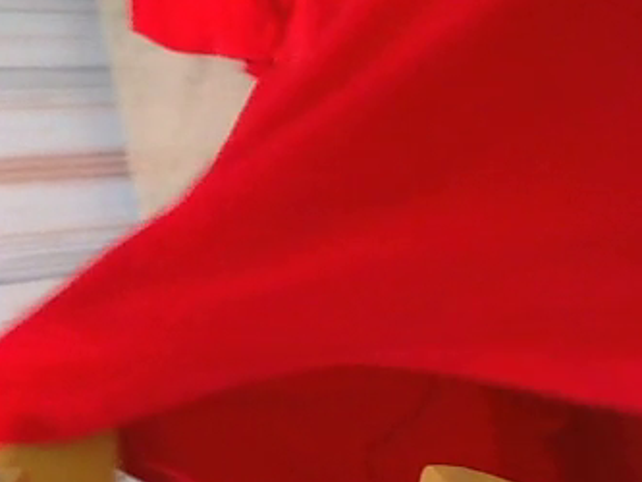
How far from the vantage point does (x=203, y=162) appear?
1.995 ft

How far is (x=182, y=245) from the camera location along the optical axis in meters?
0.156

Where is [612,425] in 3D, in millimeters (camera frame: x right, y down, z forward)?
(110, 70, 307)

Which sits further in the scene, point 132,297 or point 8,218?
point 8,218

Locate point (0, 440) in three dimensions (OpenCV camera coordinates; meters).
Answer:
(-0.064, 0.040, 0.145)

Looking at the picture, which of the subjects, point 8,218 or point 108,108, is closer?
point 8,218

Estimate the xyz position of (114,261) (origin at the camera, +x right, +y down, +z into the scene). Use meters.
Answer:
(-0.042, 0.004, 0.150)

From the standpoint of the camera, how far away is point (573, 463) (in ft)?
1.044

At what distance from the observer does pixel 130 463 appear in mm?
163

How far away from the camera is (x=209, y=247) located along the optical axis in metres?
0.158

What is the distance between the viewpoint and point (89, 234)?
2.583 feet

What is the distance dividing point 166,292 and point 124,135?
0.720 m

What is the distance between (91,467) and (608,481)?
22.7cm

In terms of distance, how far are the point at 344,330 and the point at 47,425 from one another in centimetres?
6.6

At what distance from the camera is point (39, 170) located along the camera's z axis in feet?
2.556

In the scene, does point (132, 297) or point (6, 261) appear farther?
point (6, 261)

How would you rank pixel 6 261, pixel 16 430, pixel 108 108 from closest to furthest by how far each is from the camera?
1. pixel 16 430
2. pixel 6 261
3. pixel 108 108

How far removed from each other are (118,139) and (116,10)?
5.88 inches

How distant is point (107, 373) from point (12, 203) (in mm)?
673

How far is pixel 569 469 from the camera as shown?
0.319m

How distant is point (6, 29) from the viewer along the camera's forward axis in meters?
0.802

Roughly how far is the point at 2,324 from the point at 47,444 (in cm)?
62.4

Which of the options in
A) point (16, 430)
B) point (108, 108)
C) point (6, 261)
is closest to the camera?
point (16, 430)
